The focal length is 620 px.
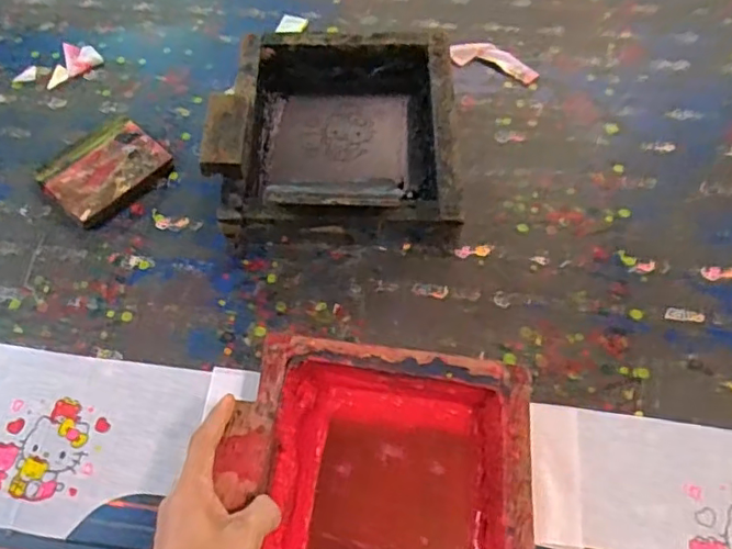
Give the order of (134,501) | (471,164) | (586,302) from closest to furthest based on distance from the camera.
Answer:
(134,501) → (586,302) → (471,164)

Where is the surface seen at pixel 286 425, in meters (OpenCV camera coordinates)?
(-0.067, 0.128, 0.521)

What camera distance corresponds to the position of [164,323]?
57.2 cm

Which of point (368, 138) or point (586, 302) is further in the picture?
point (368, 138)

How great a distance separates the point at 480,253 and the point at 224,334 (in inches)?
10.20

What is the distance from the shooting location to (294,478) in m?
0.50

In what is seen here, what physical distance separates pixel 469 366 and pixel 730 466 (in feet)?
0.73

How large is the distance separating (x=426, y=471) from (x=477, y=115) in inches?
15.34

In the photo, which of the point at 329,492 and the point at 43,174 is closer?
the point at 329,492

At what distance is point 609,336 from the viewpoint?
569 mm

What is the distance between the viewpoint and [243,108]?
2.035 ft

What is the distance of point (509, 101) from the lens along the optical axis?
0.71 m

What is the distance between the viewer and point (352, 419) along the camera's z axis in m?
0.52

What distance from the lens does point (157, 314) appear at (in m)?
0.58

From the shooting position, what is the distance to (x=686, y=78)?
0.72 meters

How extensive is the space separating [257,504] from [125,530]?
139 millimetres

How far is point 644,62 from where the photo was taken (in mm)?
734

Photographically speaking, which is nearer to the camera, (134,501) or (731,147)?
(134,501)

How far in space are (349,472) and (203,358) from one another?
6.61 inches

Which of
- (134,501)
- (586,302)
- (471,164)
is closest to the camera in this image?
(134,501)

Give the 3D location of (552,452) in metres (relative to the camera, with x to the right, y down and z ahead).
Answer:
(0.151, 0.145, 0.515)

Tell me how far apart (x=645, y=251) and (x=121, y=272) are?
1.682 feet

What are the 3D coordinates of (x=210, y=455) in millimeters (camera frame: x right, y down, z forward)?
(-109, 127, 427)
